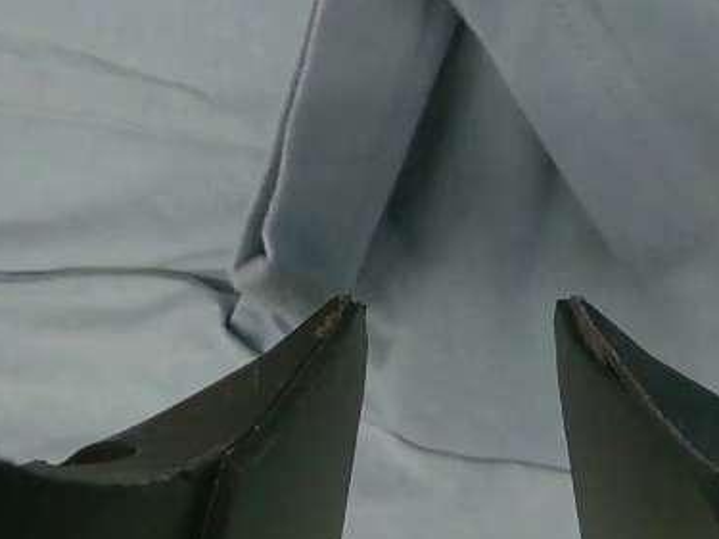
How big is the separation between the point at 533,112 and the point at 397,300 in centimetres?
7.9

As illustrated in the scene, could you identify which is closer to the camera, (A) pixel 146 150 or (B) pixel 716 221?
(B) pixel 716 221

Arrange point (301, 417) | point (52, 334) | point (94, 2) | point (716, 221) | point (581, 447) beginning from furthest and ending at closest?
1. point (52, 334)
2. point (94, 2)
3. point (716, 221)
4. point (581, 447)
5. point (301, 417)

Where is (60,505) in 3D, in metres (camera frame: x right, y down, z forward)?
(-0.017, 0.014, 0.048)

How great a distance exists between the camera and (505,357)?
0.21 m

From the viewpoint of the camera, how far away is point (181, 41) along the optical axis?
20.9 centimetres

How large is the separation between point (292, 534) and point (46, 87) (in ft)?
0.59

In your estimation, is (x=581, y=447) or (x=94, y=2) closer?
(x=581, y=447)

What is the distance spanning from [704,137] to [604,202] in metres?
0.03

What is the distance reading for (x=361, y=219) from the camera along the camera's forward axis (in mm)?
174

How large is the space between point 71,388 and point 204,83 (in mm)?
129

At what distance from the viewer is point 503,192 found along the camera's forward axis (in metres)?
0.19

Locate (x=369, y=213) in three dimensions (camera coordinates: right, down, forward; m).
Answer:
(0.003, -0.013, 0.175)

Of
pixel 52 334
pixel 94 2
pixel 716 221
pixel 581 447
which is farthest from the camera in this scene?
pixel 52 334

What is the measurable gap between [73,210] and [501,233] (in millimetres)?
135

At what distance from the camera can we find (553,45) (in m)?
0.15

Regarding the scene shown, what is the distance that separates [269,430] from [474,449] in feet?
0.51

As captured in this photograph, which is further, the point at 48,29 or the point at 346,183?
the point at 48,29

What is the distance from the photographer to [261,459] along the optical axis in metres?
0.08

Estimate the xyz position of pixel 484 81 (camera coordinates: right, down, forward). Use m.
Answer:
(0.030, -0.046, 0.180)

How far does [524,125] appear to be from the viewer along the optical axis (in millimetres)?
181

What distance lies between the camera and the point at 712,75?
0.14 meters

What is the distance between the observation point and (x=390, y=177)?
17.4 cm
